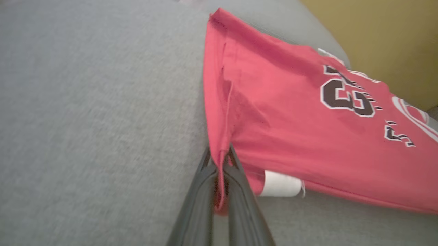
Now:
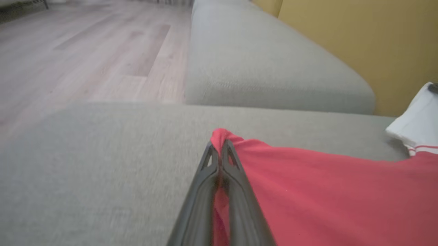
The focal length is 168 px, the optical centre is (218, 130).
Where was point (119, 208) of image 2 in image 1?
[147, 16]
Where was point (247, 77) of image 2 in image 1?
[249, 16]
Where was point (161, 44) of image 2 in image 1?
out of view
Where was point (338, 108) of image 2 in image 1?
hidden
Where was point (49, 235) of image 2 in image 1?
[105, 11]
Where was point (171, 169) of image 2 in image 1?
[180, 16]
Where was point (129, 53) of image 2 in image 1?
out of view
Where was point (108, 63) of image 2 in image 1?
out of view
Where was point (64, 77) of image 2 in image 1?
out of view
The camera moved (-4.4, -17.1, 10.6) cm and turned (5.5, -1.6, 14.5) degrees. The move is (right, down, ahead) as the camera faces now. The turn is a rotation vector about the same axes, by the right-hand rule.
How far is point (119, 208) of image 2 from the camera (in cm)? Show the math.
Match in image 1: (147, 16)
Lens distortion: small
Corrected for the turn = (147, 16) rotated by (-5.5, 1.6, -14.5) degrees = (133, 58)
Disparity in y = 58 - 208 = -150 px
Pixels from centre = 58 - 130 = -72 px
Depth = (focal length * move down - pixels from centre * move ahead) / disparity = (168 * (-17.1) - (-72) * 10.6) / (-150) = (-2872.8 - (-763.2)) / (-150) = -2109.6 / (-150) = 14.1 cm
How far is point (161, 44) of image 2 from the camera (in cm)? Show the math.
Match in image 1: out of view, so can't triangulate
Depth by eye: about 141.7 cm
